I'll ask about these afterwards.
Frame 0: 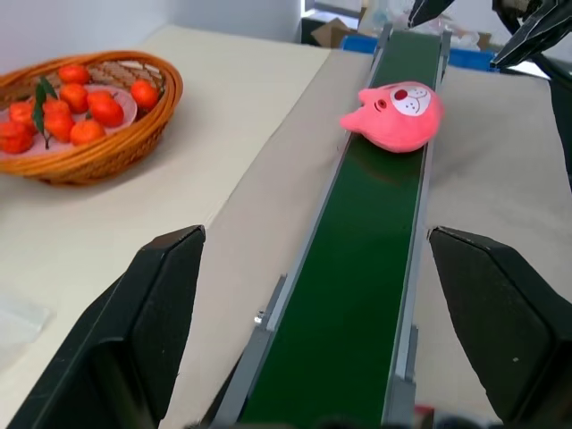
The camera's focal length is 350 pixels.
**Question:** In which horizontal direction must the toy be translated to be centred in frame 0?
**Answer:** Left.

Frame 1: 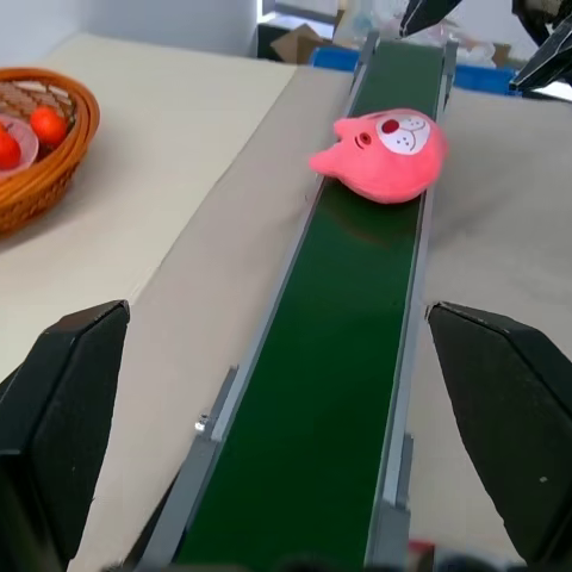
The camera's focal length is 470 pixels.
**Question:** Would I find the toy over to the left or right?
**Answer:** Right.

